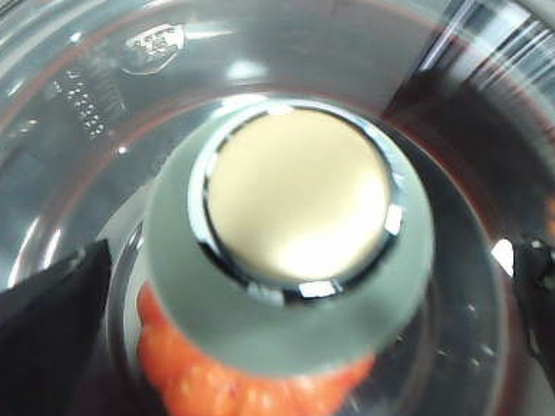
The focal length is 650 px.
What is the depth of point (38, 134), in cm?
22.3
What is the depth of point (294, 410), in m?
0.21
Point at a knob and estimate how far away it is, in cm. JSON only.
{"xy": [290, 238], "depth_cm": 13.8}
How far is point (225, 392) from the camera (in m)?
0.20
